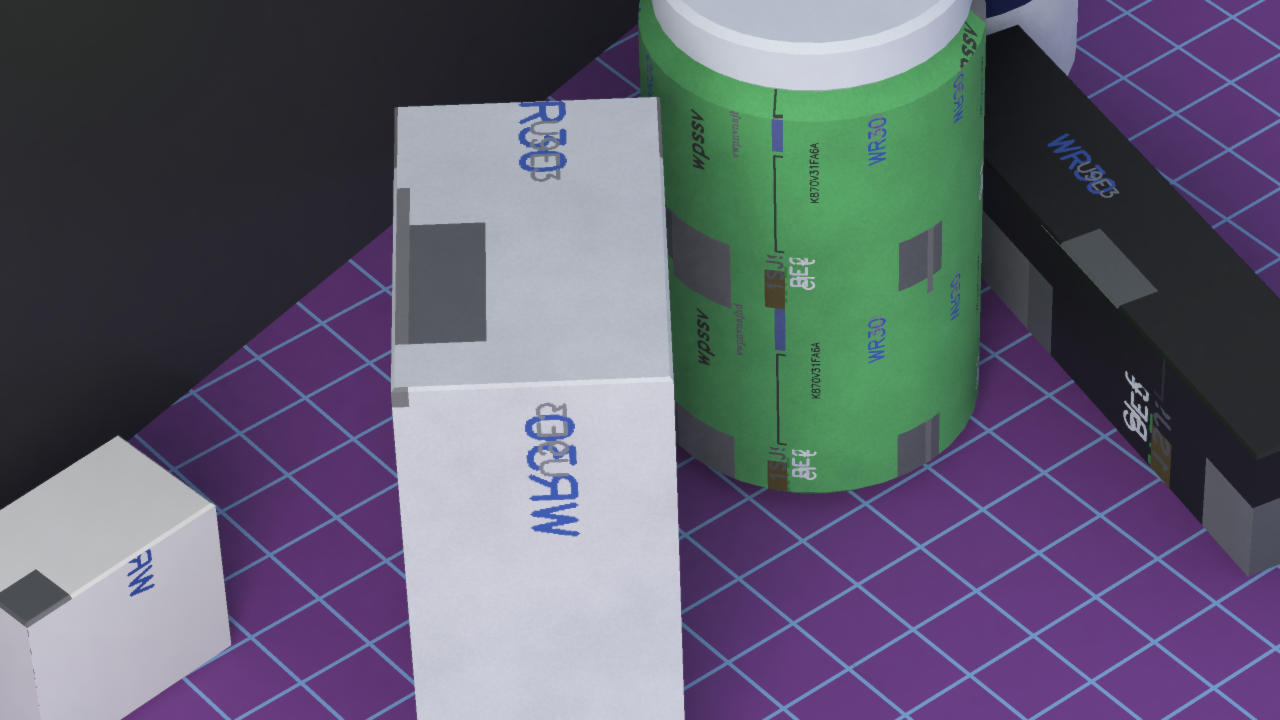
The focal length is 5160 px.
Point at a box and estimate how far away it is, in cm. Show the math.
Pixel: (1133, 297)
Opposite edges: (1060, 364), (1212, 228)
Apparent size = sqrt((1212 - 1060)^2 + (364 - 228)^2) = 204 px
Physical size: about 5.6 cm
Distance from the camera = focal length * physical size / apparent size = 5160 * 5.6 / 204 = 141.6 cm
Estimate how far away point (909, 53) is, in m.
1.255
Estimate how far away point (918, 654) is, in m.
1.299
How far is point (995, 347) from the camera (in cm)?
138.6
